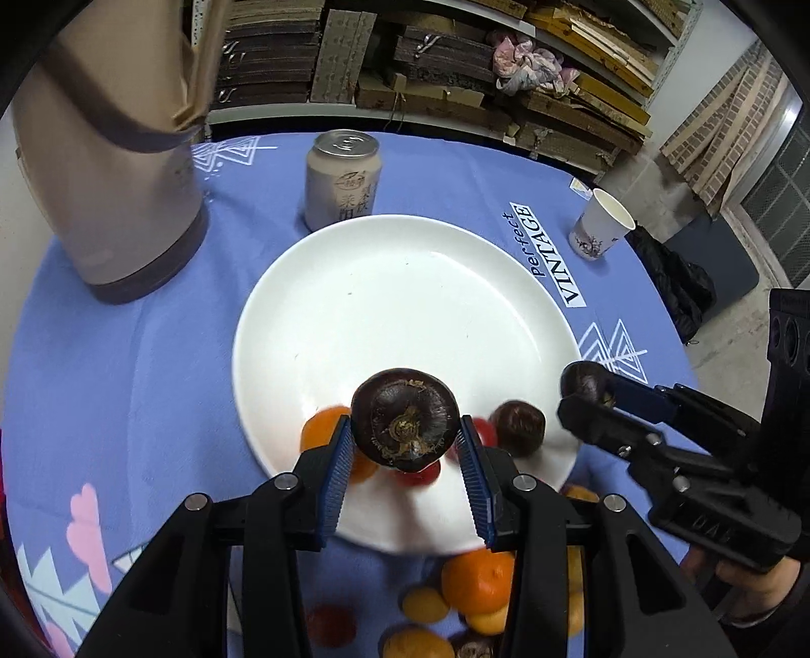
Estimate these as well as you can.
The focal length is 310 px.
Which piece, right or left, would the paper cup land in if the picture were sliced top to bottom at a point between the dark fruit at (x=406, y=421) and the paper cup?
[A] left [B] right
B
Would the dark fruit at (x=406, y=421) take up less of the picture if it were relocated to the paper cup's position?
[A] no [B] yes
B
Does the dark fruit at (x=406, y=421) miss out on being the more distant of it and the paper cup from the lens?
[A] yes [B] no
A
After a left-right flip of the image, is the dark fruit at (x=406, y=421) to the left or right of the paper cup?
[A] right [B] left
A
